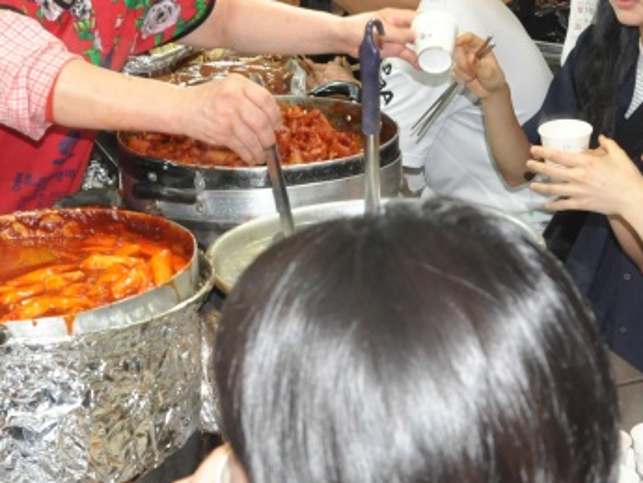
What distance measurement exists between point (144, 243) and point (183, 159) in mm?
725

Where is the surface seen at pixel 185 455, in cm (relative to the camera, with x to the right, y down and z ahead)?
(-20, 32, 188)

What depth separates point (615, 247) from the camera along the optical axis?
3.20m

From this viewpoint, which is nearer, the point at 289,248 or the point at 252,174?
the point at 289,248

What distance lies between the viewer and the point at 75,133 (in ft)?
8.91

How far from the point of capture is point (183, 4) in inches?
115

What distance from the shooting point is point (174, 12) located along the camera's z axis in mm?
2924

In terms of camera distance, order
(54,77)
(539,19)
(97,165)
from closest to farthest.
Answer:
(54,77), (97,165), (539,19)

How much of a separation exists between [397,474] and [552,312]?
167mm

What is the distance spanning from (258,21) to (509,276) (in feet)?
6.98

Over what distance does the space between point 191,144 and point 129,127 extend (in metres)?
0.78

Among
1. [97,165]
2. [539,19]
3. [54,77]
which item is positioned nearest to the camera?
[54,77]

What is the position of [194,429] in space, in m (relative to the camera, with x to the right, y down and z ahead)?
(-0.18, 0.26, 1.73)

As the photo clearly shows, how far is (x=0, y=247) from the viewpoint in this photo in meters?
2.02

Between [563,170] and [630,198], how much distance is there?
130mm

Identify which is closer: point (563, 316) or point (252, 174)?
point (563, 316)

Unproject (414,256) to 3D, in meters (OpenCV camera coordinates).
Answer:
(0.07, 0.01, 0.95)

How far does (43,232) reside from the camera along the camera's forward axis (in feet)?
6.92

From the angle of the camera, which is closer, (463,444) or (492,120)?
(463,444)

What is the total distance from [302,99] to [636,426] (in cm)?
138

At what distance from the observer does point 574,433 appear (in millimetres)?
975

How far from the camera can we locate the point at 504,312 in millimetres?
940

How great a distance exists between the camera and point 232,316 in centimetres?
101
